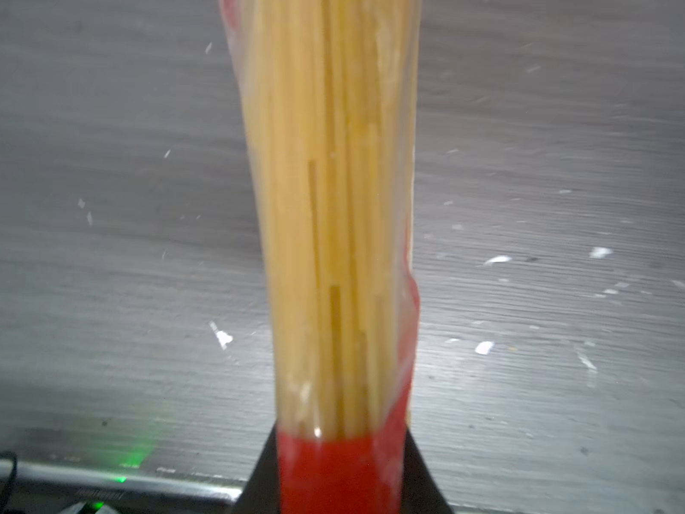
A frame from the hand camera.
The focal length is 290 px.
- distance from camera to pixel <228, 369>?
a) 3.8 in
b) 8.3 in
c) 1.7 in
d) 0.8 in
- b
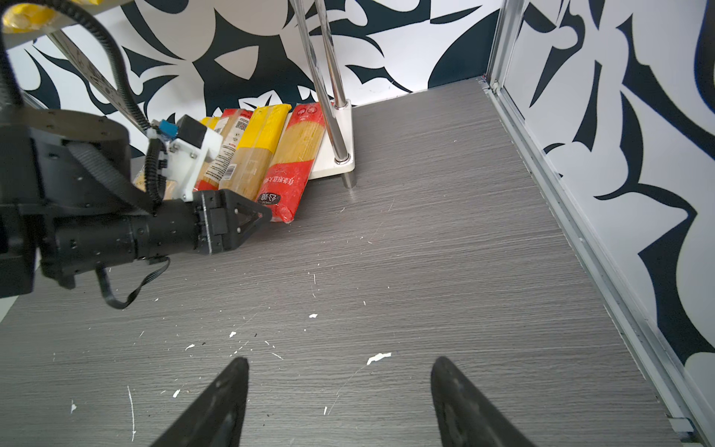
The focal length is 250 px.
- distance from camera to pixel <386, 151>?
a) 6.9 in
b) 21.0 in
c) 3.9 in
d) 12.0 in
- b
